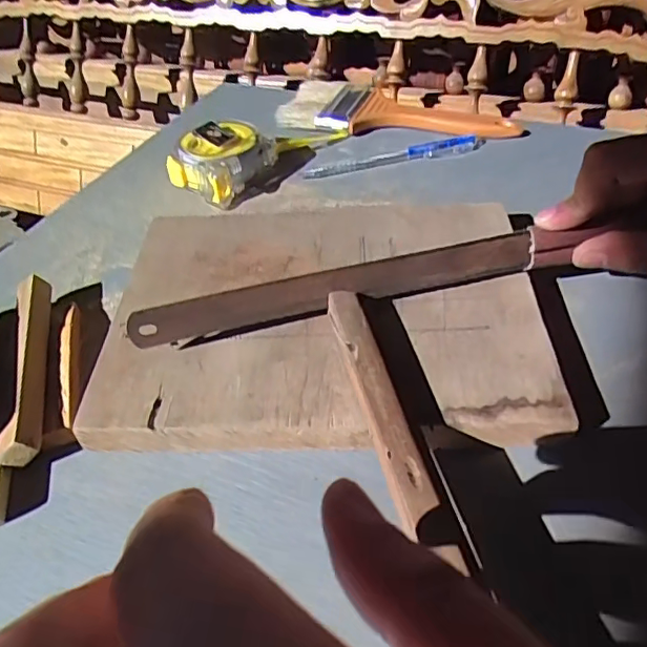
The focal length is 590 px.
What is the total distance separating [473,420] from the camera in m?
0.247

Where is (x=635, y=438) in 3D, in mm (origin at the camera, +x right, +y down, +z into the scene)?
(138, 51, 257)

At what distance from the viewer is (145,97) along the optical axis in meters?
0.993

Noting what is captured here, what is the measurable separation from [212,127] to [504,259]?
23.7 centimetres

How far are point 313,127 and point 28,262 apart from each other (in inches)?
9.22

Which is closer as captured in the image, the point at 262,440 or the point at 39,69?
the point at 262,440

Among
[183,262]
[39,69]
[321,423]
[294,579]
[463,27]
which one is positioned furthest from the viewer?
[39,69]

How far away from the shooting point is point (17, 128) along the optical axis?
1.015 m

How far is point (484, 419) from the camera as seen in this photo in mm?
247

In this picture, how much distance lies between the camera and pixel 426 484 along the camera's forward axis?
0.211 m

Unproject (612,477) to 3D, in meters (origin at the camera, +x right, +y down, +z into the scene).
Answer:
(0.121, 0.064, 0.244)

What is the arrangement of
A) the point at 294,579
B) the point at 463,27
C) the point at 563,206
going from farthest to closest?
the point at 463,27
the point at 563,206
the point at 294,579

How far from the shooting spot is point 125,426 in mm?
257

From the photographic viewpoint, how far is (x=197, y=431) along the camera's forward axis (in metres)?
0.256

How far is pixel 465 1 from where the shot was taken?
2.351 ft

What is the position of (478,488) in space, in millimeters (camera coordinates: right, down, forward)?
(64, 69, 242)

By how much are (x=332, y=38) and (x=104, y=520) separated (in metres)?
0.742

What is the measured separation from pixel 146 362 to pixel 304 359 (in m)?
0.076

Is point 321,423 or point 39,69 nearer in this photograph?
point 321,423

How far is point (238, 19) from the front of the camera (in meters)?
0.829

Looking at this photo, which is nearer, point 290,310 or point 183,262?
point 290,310

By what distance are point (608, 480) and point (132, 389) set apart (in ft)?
0.694

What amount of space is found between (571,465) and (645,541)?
0.039 metres
